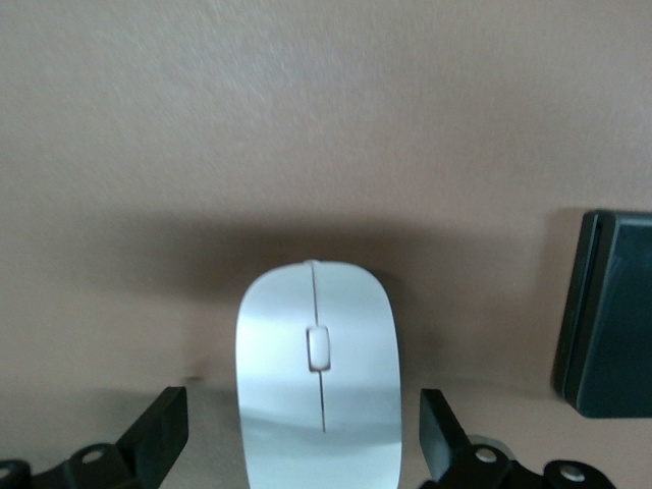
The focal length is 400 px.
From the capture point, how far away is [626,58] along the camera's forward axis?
143 mm

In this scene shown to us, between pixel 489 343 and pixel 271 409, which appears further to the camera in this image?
pixel 489 343

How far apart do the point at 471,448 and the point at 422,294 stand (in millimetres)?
62

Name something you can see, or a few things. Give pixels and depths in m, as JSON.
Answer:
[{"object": "mouse", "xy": [317, 376], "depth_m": 0.136}]

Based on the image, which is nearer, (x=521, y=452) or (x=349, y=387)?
(x=349, y=387)

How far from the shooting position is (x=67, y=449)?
0.156 metres

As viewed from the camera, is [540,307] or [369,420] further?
[540,307]

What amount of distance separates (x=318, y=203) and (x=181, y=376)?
0.086 m

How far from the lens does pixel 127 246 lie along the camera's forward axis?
14.0 centimetres

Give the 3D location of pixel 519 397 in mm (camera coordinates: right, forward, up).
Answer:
(84, 173, -66)

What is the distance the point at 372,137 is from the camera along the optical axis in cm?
14.0

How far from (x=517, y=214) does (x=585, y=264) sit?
0.033 m

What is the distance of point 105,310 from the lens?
14.5cm

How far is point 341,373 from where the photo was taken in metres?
0.137

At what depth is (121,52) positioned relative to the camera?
0.126 metres

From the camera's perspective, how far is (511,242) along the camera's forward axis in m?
0.155

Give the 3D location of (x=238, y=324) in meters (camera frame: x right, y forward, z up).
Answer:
(-0.031, 0.136, -0.026)

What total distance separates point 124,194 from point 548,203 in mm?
157
